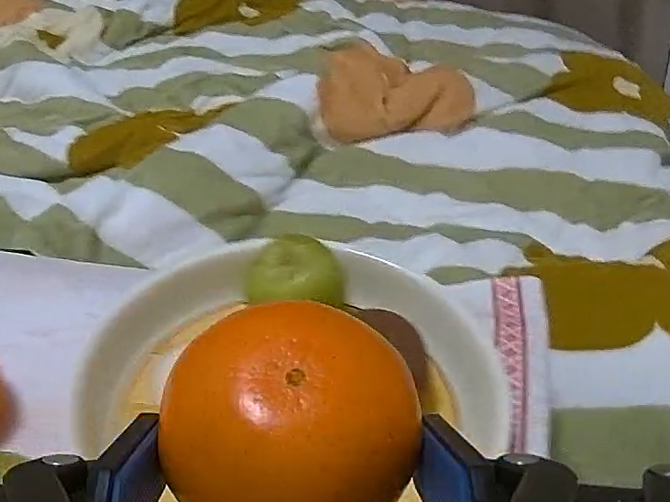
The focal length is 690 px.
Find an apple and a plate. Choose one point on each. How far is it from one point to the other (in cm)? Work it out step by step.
Apple: at (295, 270), depth ≈ 33.1 cm
Plate: at (112, 362), depth ≈ 32.7 cm
Gap in the image plane ≈ 10.1 cm
Depth gap = 33.1 - 32.7 = 0.4 cm
Total distance = sqrt(gap in the image plane^2 + depth gap^2) = sqrt(10.1^2 + 0.4^2) = 10.1 cm
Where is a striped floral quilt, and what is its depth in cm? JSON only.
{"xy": [185, 142], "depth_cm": 75.7}
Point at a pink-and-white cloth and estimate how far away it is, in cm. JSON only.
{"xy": [2, 289], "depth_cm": 39.7}
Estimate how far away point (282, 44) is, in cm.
103.1
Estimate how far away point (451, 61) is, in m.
0.959
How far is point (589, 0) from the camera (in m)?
1.248
